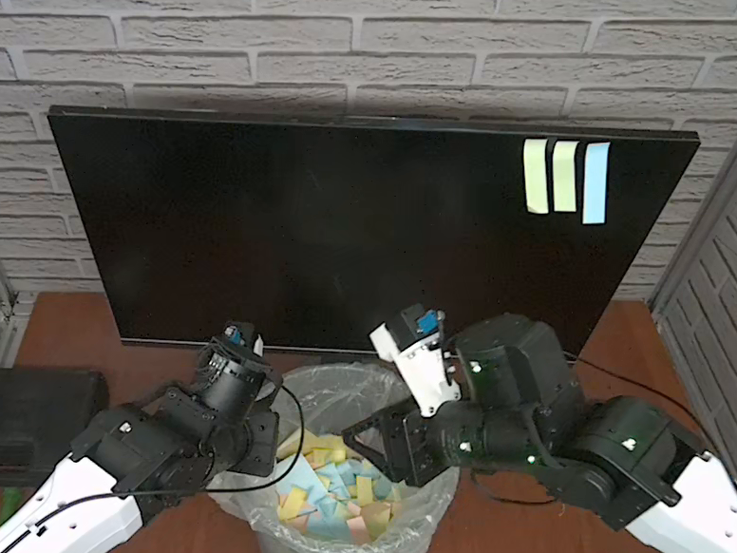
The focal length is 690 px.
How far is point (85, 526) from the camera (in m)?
0.468
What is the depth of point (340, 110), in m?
0.983
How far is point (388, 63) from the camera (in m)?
0.931
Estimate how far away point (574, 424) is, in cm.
51.0
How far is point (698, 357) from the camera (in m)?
1.158
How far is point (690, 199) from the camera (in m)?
1.098
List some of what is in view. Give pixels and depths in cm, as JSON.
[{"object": "blue sticky note", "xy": [596, 153], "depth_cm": 64.7}, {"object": "yellow-green sticky note", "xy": [563, 155], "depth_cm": 65.2}, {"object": "green sticky note", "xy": [534, 150], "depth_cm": 65.0}]
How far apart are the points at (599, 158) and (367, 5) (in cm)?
39.5
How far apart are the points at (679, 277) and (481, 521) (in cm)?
59.0
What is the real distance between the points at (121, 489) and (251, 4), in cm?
67.1
